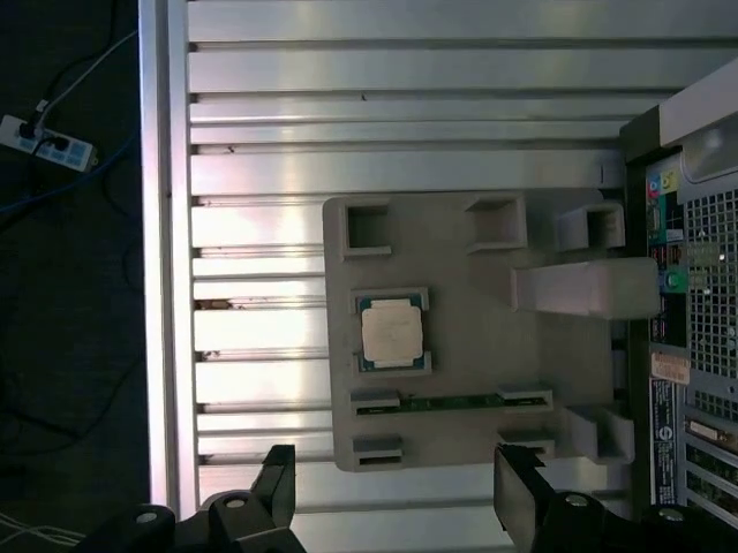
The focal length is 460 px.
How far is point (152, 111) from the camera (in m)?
0.34
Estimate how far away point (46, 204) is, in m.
1.12
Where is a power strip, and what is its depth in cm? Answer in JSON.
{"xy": [77, 156], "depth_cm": 112.1}
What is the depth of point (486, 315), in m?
0.35
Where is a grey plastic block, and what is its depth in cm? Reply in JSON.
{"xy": [603, 288], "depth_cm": 21.1}
